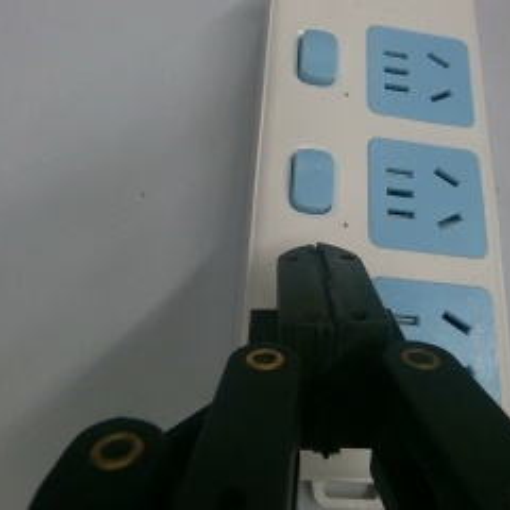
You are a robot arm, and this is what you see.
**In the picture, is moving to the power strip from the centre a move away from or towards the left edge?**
Away from

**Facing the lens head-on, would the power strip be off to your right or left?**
Left

